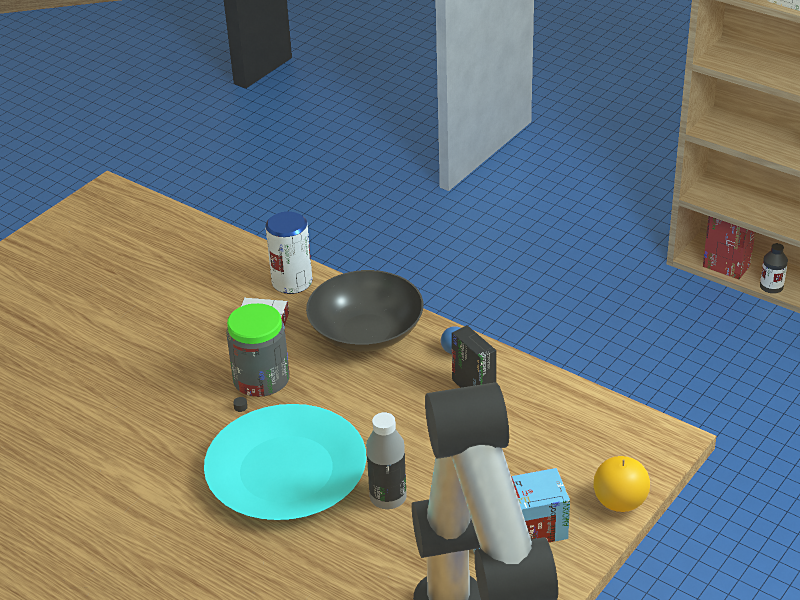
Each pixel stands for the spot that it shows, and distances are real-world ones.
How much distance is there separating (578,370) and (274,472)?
1.599 meters

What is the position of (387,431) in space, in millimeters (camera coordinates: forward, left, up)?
(1981, 16, -173)

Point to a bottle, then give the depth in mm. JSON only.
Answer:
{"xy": [386, 463], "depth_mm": 2003}

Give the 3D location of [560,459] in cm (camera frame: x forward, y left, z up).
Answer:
(212.0, -22.6, -22.4)

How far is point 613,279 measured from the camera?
3860 mm

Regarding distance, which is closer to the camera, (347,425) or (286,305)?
(347,425)

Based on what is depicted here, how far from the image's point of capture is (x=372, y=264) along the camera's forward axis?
3944 mm

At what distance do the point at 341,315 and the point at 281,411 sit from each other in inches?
9.55

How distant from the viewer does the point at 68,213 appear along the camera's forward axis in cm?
262.7

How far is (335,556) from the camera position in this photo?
1.996 meters

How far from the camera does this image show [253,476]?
6.923 ft

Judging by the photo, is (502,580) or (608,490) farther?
(608,490)

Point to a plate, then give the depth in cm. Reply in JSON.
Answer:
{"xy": [285, 461], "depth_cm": 213.1}

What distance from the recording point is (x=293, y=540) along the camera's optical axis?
6.628ft

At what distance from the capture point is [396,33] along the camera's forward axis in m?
4.891

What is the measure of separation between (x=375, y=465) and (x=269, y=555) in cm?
18.4

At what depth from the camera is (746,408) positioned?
136.75 inches

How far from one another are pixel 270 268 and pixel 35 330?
1.256 feet

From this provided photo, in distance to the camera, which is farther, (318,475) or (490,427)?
(318,475)
